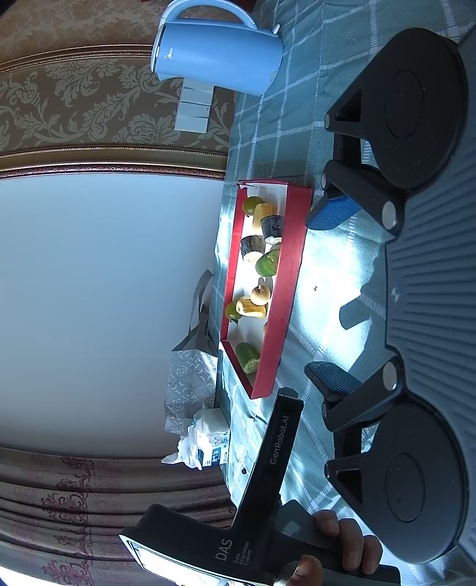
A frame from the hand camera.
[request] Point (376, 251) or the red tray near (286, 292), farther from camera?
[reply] red tray near (286, 292)
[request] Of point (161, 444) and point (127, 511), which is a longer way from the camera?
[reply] point (161, 444)
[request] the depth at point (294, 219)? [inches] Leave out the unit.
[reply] 12.2
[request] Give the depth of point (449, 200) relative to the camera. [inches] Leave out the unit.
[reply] 1.4
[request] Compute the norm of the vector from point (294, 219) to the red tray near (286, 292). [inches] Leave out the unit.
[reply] 3.6
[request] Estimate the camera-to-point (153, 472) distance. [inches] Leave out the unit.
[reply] 41.8
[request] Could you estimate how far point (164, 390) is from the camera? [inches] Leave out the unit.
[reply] 40.6
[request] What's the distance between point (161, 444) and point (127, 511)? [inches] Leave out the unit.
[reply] 16.1
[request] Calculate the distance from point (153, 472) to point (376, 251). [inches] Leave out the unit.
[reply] 52.7
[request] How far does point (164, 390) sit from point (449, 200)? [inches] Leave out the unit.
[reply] 44.6
